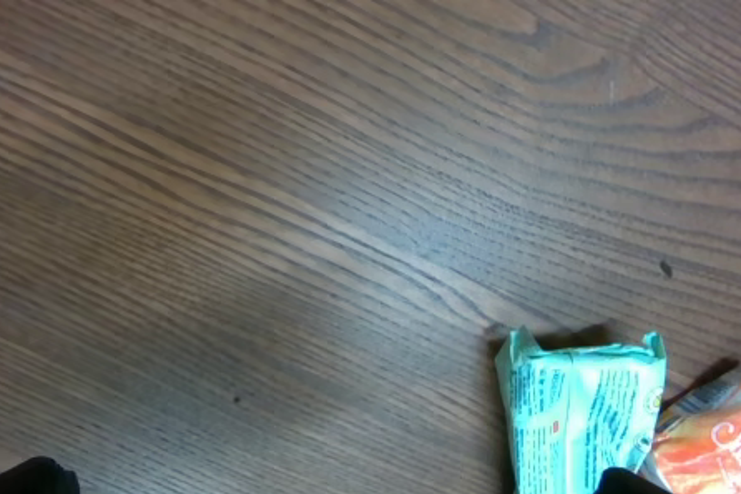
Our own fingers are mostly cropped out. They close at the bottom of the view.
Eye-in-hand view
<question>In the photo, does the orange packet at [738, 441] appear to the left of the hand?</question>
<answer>no</answer>
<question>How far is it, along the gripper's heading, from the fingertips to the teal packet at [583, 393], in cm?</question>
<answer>Looks like 12.6cm.</answer>
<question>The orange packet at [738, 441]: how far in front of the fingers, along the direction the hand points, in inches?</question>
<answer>About 4.9in along the axis.</answer>
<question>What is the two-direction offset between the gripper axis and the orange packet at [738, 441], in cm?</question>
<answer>Go 19.1cm to the right and 9.6cm down.</answer>
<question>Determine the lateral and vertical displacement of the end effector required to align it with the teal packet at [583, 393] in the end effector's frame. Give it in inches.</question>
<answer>Move the gripper 4.5in to the right and 2.7in down.</answer>
